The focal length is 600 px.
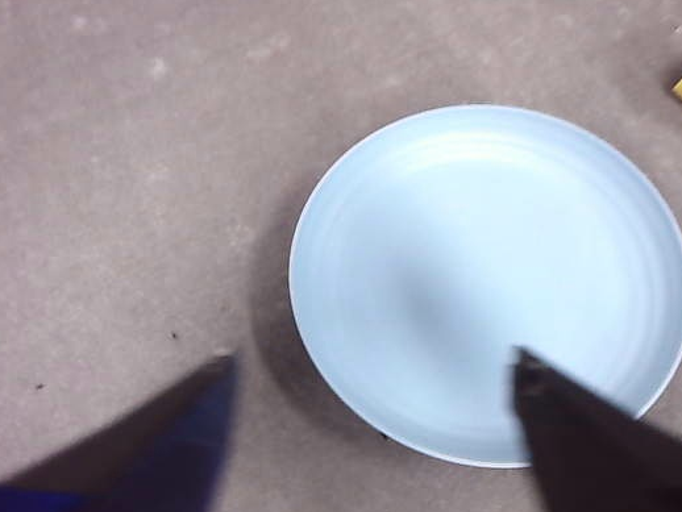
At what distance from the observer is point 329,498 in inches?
11.24

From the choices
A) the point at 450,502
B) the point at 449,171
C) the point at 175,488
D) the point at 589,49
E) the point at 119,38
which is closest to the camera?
the point at 175,488

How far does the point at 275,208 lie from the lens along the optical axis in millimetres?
358

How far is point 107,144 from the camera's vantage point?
392 mm

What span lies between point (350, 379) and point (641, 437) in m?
0.212

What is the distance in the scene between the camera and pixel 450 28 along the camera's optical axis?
40.7 centimetres

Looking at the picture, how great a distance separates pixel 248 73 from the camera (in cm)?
40.7

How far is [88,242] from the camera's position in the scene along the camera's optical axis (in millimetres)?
361

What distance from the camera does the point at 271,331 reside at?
0.324m

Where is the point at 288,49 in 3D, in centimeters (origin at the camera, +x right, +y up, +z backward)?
(-3.6, 14.3, -41.3)

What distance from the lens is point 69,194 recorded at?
377 mm

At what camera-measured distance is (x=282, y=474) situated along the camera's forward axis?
29.3 centimetres

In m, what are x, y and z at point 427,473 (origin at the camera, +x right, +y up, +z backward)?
(0.041, -0.104, -0.285)

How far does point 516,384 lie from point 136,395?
243mm

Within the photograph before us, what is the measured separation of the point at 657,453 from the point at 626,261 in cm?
25.2

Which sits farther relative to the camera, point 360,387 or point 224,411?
point 360,387

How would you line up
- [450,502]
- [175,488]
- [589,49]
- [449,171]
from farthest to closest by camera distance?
1. [589,49]
2. [449,171]
3. [450,502]
4. [175,488]

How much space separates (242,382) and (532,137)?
212 millimetres

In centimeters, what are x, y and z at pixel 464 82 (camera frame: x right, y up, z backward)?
(8.0, 11.4, -38.5)

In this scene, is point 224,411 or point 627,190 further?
point 627,190

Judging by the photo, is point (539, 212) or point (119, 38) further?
point (119, 38)

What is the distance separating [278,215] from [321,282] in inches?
2.25

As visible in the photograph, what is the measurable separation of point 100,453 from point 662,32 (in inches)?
16.77
